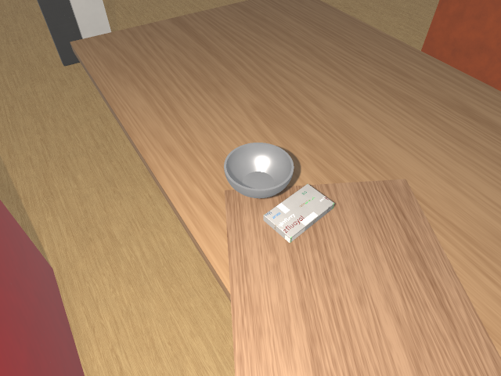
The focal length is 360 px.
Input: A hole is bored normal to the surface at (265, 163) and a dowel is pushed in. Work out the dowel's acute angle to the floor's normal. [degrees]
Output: about 45 deg
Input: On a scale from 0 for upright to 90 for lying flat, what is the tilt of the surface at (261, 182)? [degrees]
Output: about 90 deg
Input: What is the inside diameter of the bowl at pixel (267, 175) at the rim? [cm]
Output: about 10 centimetres
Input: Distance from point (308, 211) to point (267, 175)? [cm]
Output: about 10 centimetres
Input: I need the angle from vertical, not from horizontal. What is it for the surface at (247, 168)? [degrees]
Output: about 52 deg
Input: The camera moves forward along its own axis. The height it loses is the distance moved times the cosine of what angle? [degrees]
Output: about 43 deg
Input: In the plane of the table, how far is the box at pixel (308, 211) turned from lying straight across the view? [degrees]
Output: about 42 deg
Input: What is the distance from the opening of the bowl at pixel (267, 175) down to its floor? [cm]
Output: about 4 centimetres
